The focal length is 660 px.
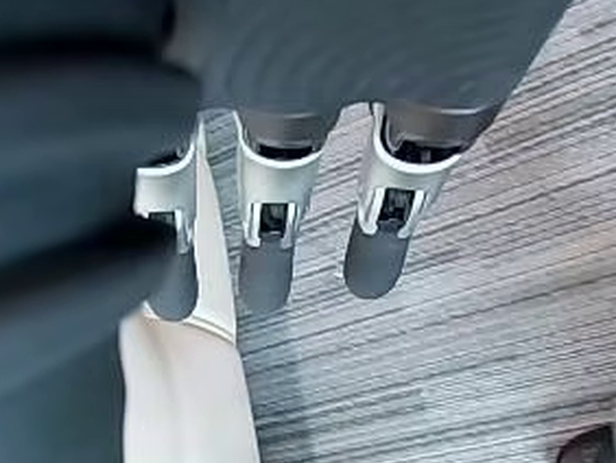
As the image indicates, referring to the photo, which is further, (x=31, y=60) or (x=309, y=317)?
(x=309, y=317)

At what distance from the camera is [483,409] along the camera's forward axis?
57.5 cm

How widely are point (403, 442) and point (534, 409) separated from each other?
0.112 meters

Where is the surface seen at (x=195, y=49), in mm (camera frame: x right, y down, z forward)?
(-11, -17, 67)

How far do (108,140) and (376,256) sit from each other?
126 millimetres

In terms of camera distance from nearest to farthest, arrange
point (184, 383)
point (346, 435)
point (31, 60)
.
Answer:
point (31, 60) < point (184, 383) < point (346, 435)

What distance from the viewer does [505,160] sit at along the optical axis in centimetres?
62.2

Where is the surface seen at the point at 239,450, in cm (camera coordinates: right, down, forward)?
(-5.6, 18.1, 52.3)

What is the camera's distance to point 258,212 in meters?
0.165

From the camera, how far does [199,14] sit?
0.210ft

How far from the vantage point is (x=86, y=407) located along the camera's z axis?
59 millimetres

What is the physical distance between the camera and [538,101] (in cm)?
62.6

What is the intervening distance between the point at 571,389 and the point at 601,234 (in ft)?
0.417

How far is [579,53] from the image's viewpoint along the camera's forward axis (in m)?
0.624

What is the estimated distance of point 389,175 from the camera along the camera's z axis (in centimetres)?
14.5

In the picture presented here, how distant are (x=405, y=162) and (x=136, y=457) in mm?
324

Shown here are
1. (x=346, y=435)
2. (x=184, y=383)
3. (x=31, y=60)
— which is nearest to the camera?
(x=31, y=60)

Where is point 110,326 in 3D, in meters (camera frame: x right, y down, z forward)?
(-0.019, 0.009, 0.060)

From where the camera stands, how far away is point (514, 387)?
570mm

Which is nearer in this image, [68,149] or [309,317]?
[68,149]

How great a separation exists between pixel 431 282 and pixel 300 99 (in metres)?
0.545

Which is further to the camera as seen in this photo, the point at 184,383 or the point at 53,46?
the point at 184,383
